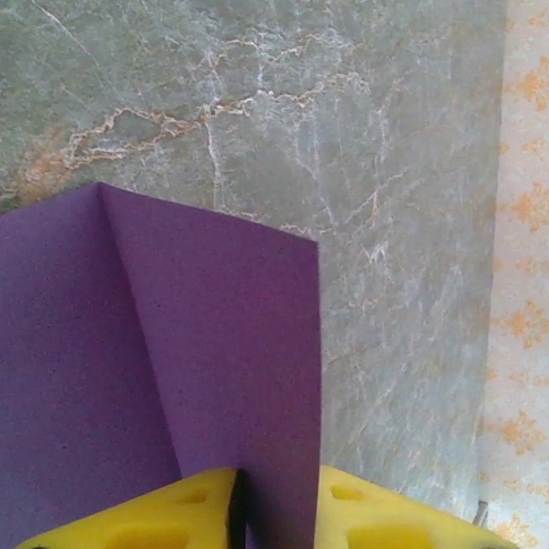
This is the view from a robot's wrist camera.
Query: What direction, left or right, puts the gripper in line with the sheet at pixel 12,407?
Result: left
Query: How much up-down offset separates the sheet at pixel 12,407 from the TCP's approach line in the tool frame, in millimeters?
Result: up: 3
